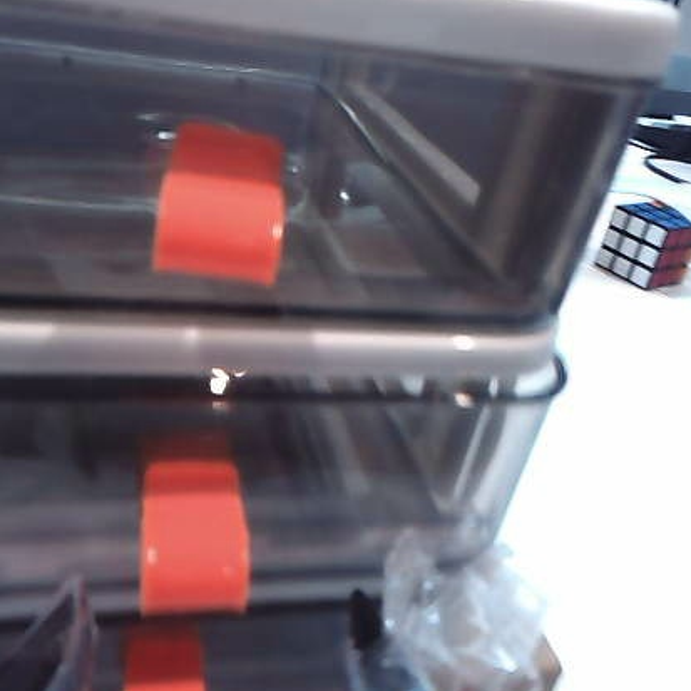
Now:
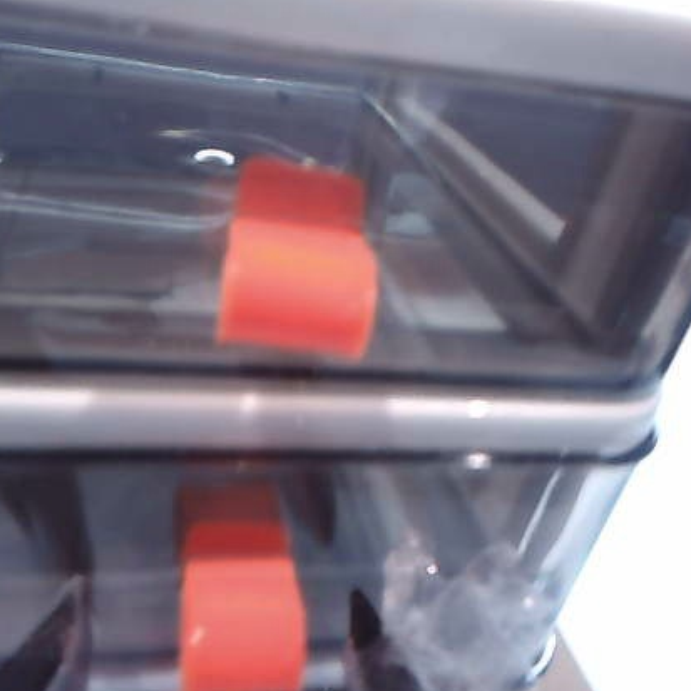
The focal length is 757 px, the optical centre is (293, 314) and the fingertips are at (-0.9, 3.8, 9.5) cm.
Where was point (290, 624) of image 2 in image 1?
[235, 542]
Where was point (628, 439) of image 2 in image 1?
[535, 371]
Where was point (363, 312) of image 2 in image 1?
[271, 240]
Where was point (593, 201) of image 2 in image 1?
[501, 167]
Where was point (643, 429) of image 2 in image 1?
[546, 361]
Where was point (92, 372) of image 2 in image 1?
[56, 308]
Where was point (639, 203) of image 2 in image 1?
[534, 165]
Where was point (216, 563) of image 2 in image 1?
[172, 490]
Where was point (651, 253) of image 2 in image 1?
[545, 209]
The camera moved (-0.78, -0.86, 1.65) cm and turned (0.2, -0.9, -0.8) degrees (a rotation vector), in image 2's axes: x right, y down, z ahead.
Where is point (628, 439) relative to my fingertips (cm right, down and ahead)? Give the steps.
Same point in image 1: (535, 371)
Lens distortion: small
Without the rotation = (535, 371) rotated by (-0.2, 0.9, 0.8) degrees = (547, 377)
Disparity in x = 547 - 628 = -81 px
Pixels from centre = 547 - 293 = 254 px
Depth = (focal length * move right - pixels from centre * move ahead) / disparity = (757 * (-0.78) - 254 * 1.65) / (-81) = (-590.46 - 419.1) / (-81) = -1009.56 / (-81) = 12.5 cm
Right of the camera = (x - centre x) * depth / focal length = (628 - 293) * 12.5 / 757 = 5.5 cm
Down from the camera = (y - centre y) * depth / focal length = (439 - 314) * 12.5 / 757 = 2.1 cm
Offset = (right, down, depth) - fingertips = (5.5, 2.1, 12.5) - (-0.9, 3.8, 9.5) = (6.4, -1.7, 3.0) cm
Between the fingers? no
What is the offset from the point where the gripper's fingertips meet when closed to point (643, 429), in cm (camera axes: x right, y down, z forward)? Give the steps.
Same point in image 1: (546, 361)
Lens distortion: small
Without the rotation = (546, 361) rotated by (-0.2, 0.9, 0.8) degrees = (559, 368)
Disparity in x = 559 - 643 = -84 px
Pixels from centre = 559 - 293 = 266 px
Depth = (focal length * move right - pixels from centre * move ahead) / disparity = (757 * (-0.78) - 266 * 1.65) / (-84) = (-590.46 - 438.9) / (-84) = -1029.36 / (-84) = 12.3 cm
Right of the camera = (x - centre x) * depth / focal length = (643 - 293) * 12.3 / 757 = 5.7 cm
Down from the camera = (y - centre y) * depth / focal length = (429 - 314) * 12.3 / 757 = 1.9 cm
Offset = (right, down, depth) - fingertips = (5.7, 1.9, 12.3) - (-0.9, 3.8, 9.5) = (6.6, -1.9, 2.8) cm
Between the fingers? no
